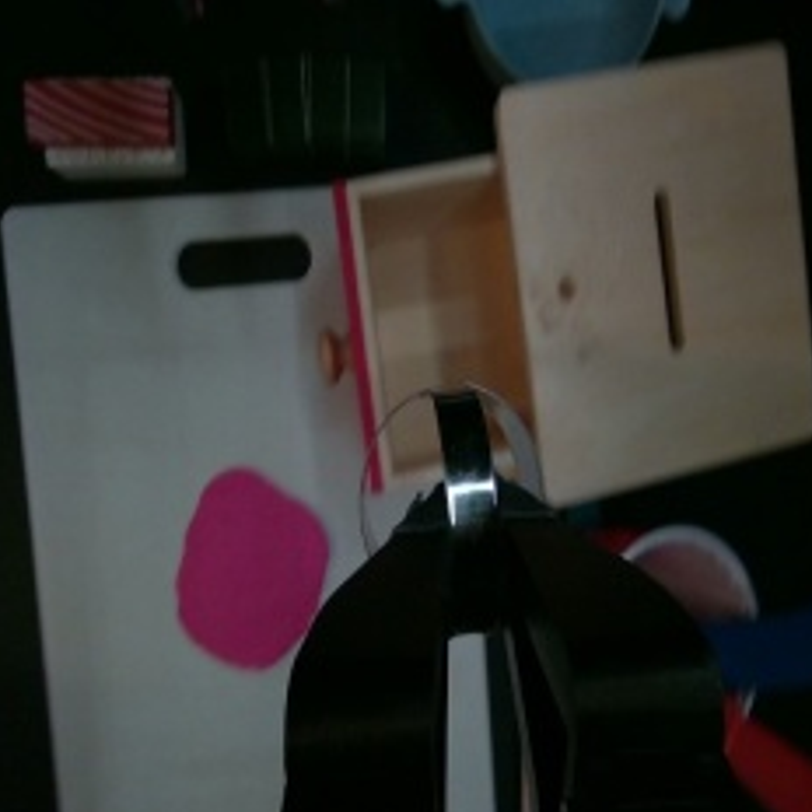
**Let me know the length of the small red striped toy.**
0.084 m

